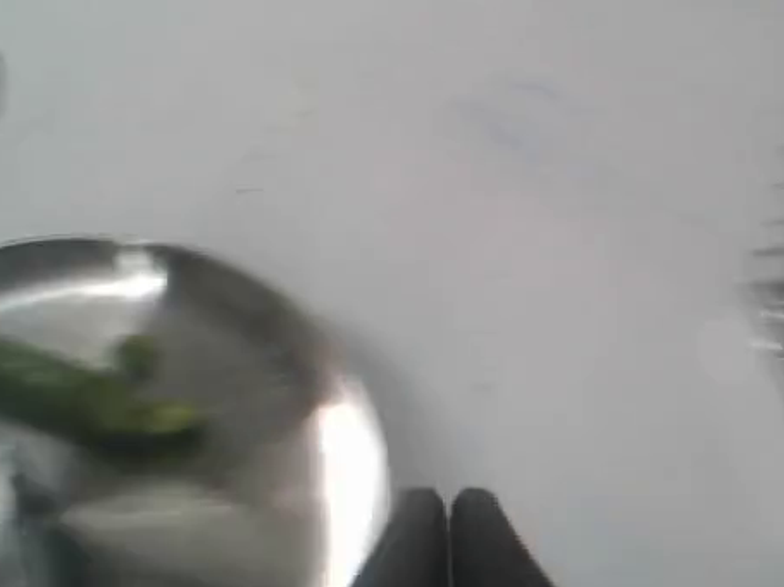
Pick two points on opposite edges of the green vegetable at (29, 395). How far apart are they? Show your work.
Real span ≈ 3.1 cm
Edges: (21, 421), (45, 351)
Span in the image = sqrt((45 - 21)^2 + (421 - 351)^2) = 74 px
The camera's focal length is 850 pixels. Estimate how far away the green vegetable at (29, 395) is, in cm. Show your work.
Distance from the camera = focal length * real span / span in the image = 850 * 3.1 / 74 = 35.6 cm
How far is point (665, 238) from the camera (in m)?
0.412
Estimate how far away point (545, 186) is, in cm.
43.7
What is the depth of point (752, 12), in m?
0.529
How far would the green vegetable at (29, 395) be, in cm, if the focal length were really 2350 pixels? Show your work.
Distance from the camera = focal length * real span / span in the image = 2350 * 3.1 / 74 = 98.4 cm
